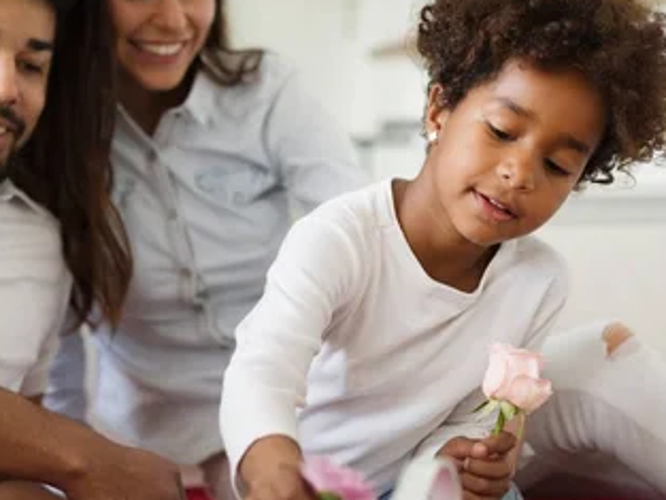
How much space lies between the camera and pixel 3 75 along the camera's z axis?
1711 millimetres

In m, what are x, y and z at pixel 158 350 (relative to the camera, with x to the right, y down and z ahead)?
(-0.25, 0.14, 2.15)

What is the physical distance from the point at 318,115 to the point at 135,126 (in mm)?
259

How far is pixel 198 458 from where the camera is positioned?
7.02 feet

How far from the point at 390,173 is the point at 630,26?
1.23 metres

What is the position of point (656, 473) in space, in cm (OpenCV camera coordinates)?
(40, 28, 186)

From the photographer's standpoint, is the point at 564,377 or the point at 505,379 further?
the point at 564,377

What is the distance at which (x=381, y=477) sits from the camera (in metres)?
1.69

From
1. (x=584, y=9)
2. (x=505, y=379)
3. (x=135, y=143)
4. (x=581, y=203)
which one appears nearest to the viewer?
(x=505, y=379)

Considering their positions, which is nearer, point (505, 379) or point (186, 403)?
point (505, 379)

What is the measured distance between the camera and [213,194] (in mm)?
2119

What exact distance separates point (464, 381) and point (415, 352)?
63 mm

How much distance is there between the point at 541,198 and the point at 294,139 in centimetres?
61

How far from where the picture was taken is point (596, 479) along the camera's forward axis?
1.99 m

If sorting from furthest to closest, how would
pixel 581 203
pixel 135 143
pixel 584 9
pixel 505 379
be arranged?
1. pixel 581 203
2. pixel 135 143
3. pixel 584 9
4. pixel 505 379

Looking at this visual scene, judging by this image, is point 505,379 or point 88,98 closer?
point 505,379

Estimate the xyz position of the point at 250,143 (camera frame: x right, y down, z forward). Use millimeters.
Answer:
(-117, -150, 2111)

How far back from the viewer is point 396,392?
166cm

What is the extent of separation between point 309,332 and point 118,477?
0.28 m

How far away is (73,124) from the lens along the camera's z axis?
1.94 m

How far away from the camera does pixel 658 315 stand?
8.75 feet

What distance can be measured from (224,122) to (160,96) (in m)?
0.10

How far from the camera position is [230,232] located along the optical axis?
2125 millimetres
